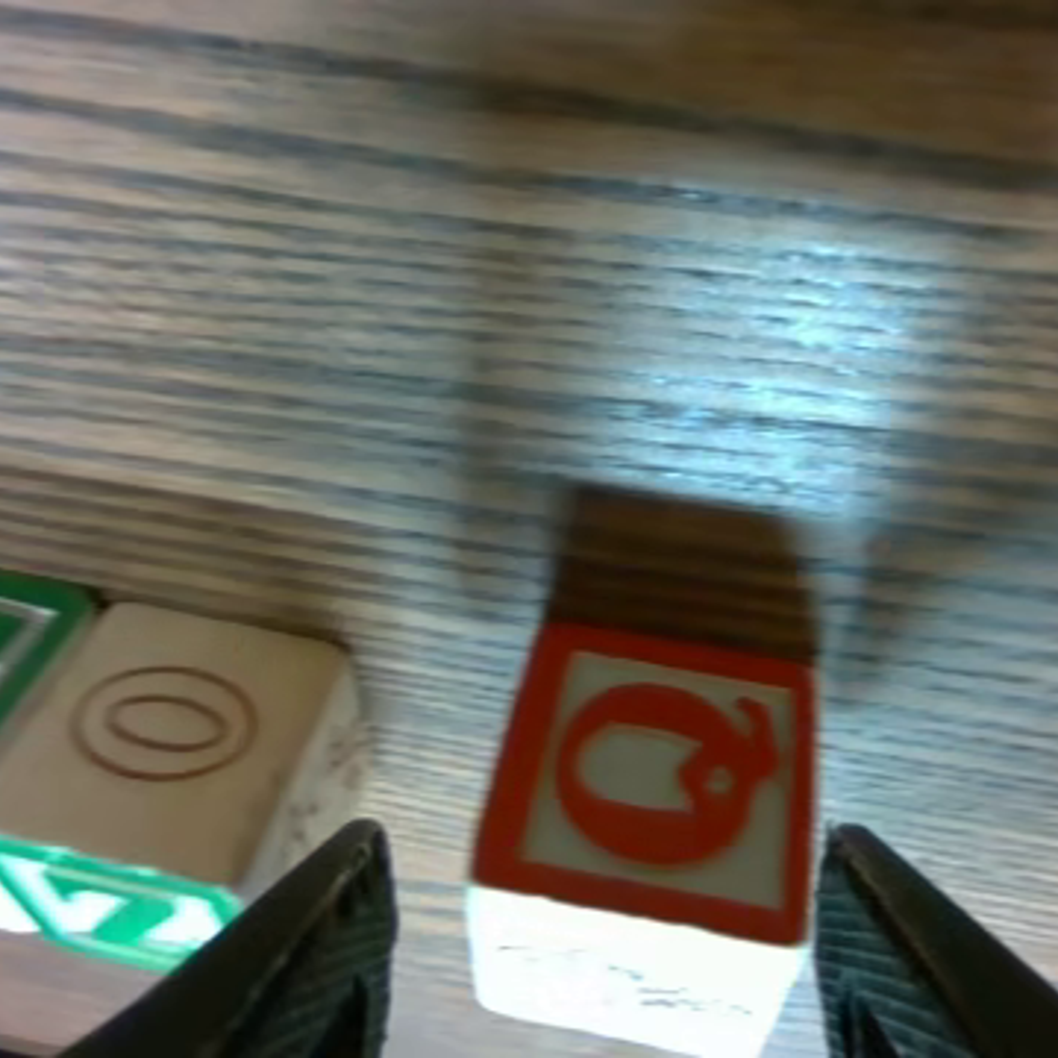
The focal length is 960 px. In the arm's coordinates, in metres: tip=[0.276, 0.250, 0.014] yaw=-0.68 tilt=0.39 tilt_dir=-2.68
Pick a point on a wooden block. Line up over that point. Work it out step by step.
Wooden block: pixel (639, 906)
Going straight down, the gripper lands at: (597, 875)
Offset right in the image ≈ 0.005 m
Offset up in the image ≈ 0.013 m (measured in the arm's xy plane; from this camera angle, the point appears below the landing spot)
Image right, in the arm's axes = (cos(yaw), sin(yaw)) = (cos(-0.68), sin(-0.68)) = (0.778, -0.629)
Image up, in the arm's axes = (-sin(yaw), cos(yaw)) = (0.629, 0.778)
Move = offset right × image right + offset up × image up = 0.005 × (0.778, -0.629) + 0.013 × (0.629, 0.778) = (0.012, 0.007) m
New position = tip + move = (0.276, 0.250) + (0.012, 0.007) = (0.288, 0.257) m
Distance to move = √(0.012² + 0.007²) = 0.014 m
Lined up before moving (within 0.02 m)? 0.014 < 0.02, so yes
